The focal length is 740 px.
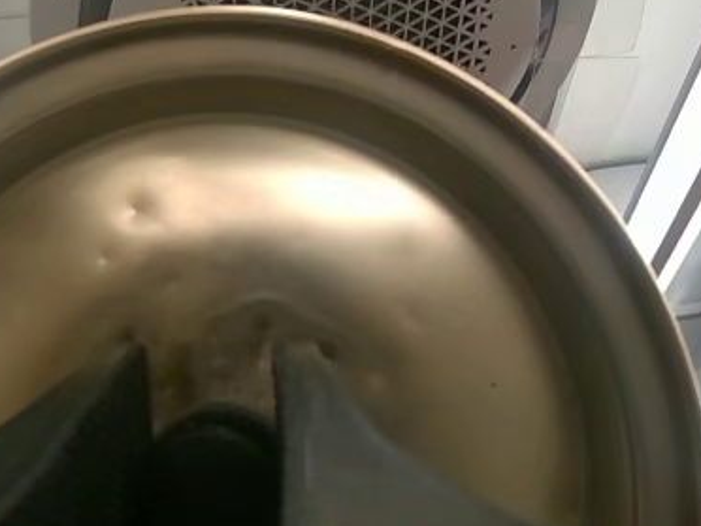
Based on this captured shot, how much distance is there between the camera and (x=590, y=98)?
1427 mm

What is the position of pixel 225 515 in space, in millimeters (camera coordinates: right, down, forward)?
(-20, 39, 117)

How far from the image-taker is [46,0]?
98.3 cm

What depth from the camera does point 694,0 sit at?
1685 millimetres

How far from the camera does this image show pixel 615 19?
4.213ft

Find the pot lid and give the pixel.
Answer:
[240, 206]

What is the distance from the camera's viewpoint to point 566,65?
4.189 feet

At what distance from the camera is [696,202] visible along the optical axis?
155.1cm

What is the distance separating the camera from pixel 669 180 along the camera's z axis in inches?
59.56

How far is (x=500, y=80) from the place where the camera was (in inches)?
49.06
